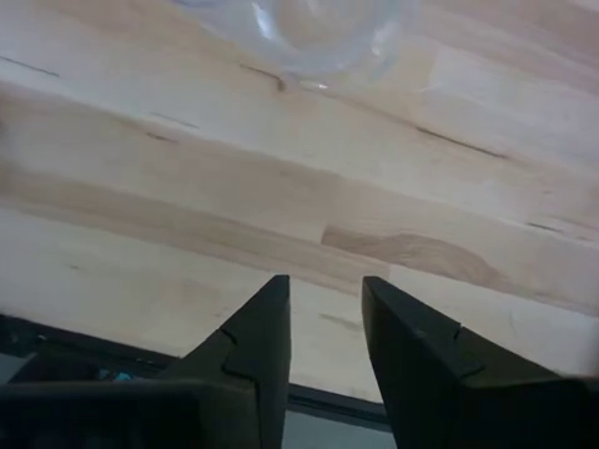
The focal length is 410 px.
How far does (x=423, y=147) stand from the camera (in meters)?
0.24

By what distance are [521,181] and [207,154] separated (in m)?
0.19

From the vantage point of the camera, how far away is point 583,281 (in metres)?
0.26

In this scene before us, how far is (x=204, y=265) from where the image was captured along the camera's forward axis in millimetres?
252

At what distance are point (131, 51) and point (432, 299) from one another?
0.23 metres

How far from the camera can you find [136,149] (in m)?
0.24

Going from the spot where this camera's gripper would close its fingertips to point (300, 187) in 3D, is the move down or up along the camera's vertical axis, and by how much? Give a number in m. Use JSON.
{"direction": "up", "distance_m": 0.040}

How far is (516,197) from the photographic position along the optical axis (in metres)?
0.25

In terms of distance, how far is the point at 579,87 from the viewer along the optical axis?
9.45 inches

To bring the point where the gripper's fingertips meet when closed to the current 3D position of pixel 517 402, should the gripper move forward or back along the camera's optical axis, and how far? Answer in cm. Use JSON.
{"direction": "back", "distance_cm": 6.1}

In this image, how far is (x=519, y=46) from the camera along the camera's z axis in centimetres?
23.4

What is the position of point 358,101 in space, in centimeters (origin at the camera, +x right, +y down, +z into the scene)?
(3.5, -7.2, 23.7)

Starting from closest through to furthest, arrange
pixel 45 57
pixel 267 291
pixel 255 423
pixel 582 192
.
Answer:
pixel 255 423, pixel 267 291, pixel 45 57, pixel 582 192

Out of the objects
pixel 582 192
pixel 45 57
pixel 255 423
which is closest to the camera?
pixel 255 423

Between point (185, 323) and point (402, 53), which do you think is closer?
point (402, 53)

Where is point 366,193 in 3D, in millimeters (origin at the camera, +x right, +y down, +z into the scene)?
(41, -19, 248)

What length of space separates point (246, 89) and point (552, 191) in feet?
0.65

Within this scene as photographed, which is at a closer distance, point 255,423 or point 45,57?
point 255,423

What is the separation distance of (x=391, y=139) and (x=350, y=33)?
6.5 centimetres

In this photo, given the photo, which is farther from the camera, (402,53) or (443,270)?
(443,270)

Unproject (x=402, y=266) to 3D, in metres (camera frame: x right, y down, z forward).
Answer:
(0.065, 0.026, 0.258)

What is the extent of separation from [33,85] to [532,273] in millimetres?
323

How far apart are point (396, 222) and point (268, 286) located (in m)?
0.17

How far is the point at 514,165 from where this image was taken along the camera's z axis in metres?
0.25

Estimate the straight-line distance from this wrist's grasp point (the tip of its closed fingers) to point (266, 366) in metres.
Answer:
0.05

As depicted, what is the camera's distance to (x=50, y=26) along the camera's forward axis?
22.1 cm

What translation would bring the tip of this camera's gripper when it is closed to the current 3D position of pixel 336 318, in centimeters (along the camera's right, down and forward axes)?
(1.4, 4.3, 15.4)
